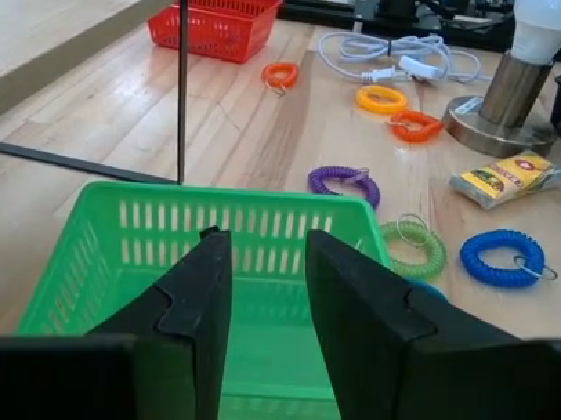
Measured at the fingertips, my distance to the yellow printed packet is 32.0 centimeters.
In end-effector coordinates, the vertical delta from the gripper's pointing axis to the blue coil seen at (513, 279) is 9.8 centimeters down.
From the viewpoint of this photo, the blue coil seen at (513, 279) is 27.3 centimeters away.
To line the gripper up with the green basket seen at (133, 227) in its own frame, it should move 6.5 centimeters left and 5.7 centimeters down.
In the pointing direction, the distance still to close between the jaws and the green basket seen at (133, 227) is 12.9 centimeters.
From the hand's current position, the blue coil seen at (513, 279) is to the right.
